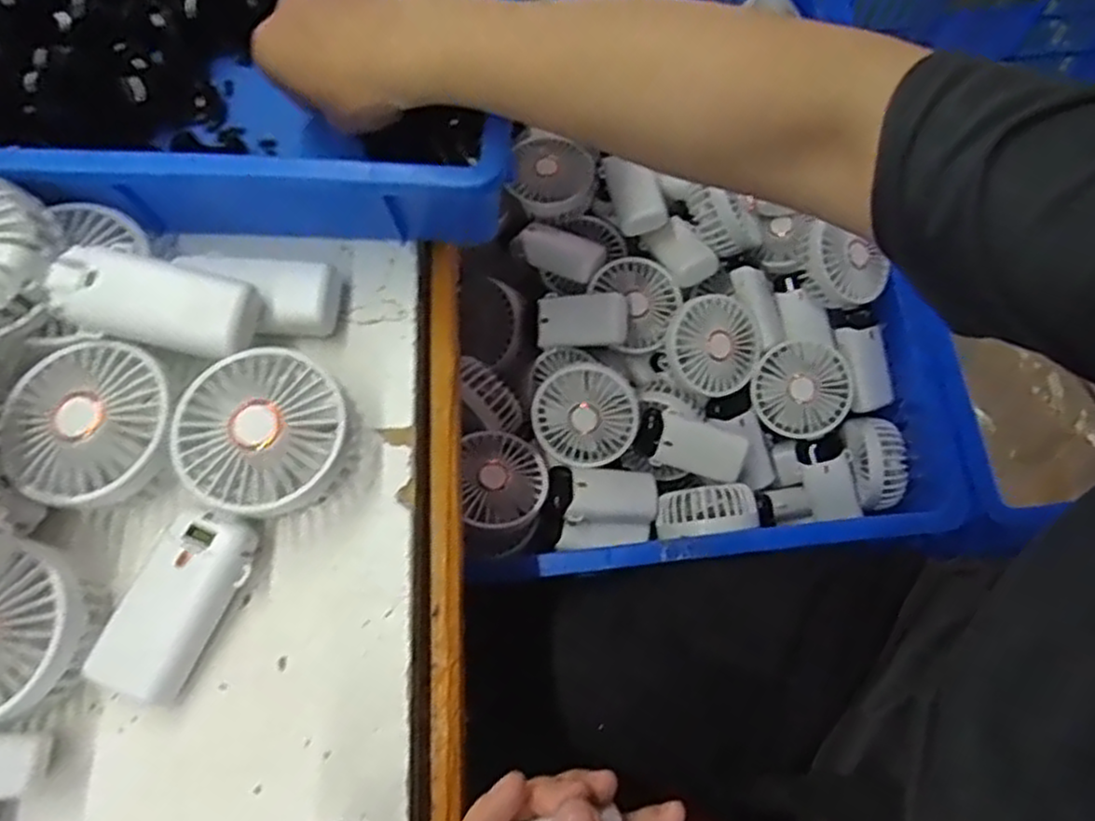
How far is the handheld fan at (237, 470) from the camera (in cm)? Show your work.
Edges: (314, 361), (83, 675)
Physical size ≈ 20.0 cm
Size in pixels = √((314 - 83)² + (675 - 361)²) = 390 px
Focal length ≈ 740 px
Distance from the camera = focal length × physical size / size in pixels = 740 × 20.0 / 390 = 37.9 cm
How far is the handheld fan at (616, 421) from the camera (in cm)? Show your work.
Edges: (529, 418), (747, 440)
Physical size ≈ 18.7 cm
Size in pixels = √((747 - 529)² + (440 - 418)²) = 219 px
Distance from the camera = focal length × physical size / size in pixels = 740 × 18.7 / 219 = 63.2 cm
